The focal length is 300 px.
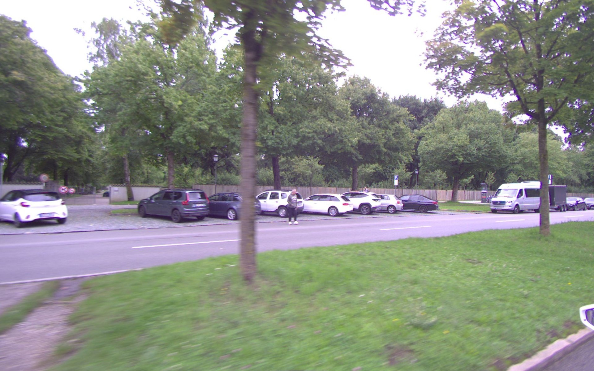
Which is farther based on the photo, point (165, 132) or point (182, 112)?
point (165, 132)

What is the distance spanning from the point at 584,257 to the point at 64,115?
38.9 metres

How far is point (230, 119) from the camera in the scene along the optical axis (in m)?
21.7

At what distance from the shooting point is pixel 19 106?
16.8m

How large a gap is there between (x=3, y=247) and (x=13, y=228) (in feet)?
18.0

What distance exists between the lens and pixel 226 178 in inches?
1331

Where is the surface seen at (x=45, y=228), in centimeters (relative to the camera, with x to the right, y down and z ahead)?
(-1004, 153, 1207)

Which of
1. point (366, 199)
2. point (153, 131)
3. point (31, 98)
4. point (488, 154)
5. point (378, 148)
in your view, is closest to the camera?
point (31, 98)

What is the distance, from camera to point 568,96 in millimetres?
7924

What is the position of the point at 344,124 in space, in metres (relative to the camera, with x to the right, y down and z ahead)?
(3.01, -4.06, 20.25)

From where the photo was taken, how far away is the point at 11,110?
51.8 feet

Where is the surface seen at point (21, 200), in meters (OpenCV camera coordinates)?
(-11.35, 0.52, 12.46)

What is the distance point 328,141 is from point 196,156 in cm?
1753

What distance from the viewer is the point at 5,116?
56.1ft

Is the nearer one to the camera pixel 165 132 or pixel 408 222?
pixel 408 222

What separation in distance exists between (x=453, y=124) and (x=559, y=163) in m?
39.5

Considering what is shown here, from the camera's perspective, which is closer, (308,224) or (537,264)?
(537,264)

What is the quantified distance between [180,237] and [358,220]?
9277 millimetres

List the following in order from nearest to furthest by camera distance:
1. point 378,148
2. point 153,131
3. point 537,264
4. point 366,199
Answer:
point 537,264
point 153,131
point 366,199
point 378,148

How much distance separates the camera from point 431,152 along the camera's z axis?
34709 mm

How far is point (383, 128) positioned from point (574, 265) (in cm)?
2141

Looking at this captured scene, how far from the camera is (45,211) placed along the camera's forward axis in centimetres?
1303

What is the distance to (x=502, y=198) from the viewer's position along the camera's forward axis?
26.0 m
